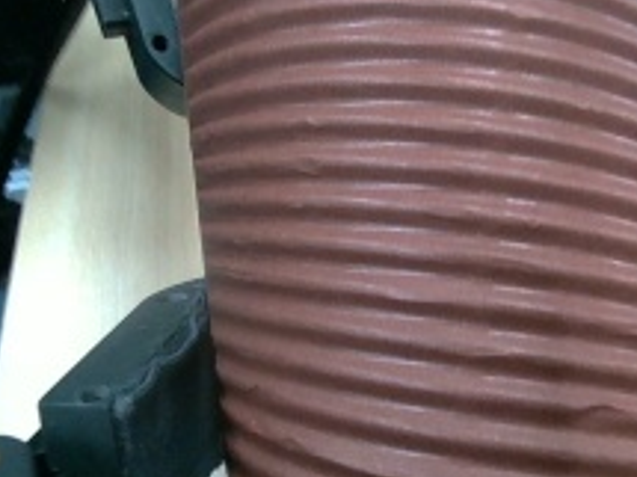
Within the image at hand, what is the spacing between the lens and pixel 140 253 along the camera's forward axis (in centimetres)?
28.4

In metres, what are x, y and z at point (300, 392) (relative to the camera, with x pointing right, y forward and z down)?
(-0.002, 0.066, 0.016)

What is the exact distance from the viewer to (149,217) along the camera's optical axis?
298mm

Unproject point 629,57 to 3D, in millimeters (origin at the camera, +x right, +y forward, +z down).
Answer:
(31, 62, -18)

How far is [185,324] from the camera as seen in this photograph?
0.082 m

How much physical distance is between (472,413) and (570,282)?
15mm

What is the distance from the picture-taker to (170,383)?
0.074m

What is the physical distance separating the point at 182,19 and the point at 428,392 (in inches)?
2.14

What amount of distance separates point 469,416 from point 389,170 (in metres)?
0.025

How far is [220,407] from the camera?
8.1cm

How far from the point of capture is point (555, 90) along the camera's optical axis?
60 mm

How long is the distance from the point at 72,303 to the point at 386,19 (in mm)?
240

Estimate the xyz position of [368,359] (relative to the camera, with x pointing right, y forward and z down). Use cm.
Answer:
(0.5, 6.2, 1.2)

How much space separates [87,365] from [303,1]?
0.045 m

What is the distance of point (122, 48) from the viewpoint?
1.284ft

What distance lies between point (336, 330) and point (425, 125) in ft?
0.071

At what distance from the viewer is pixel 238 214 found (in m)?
0.074

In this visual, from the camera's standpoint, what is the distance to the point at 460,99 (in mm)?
61

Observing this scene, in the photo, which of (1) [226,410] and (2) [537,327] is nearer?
(2) [537,327]
